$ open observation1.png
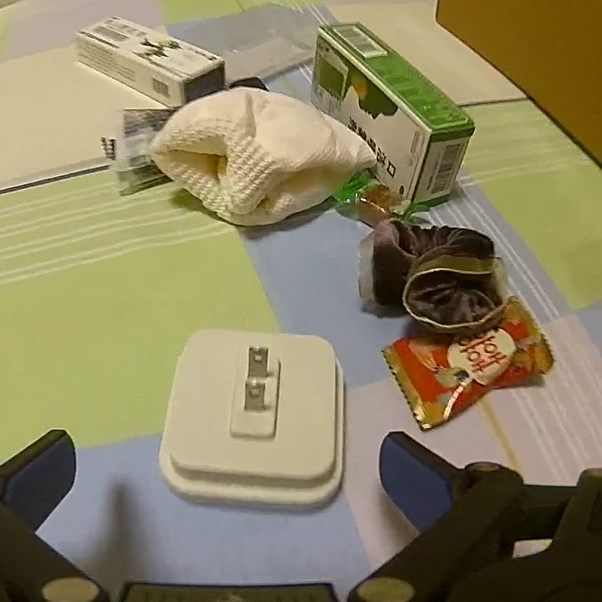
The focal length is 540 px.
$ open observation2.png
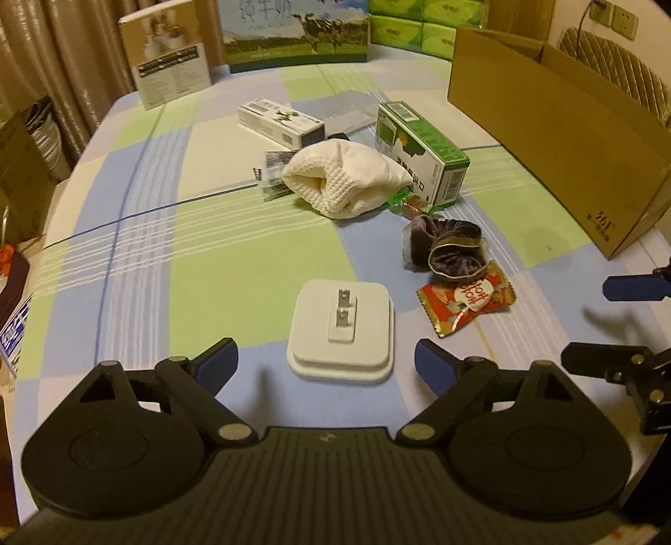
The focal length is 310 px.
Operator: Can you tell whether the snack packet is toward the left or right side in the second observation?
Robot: Right.
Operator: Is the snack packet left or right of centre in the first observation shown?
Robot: Right.
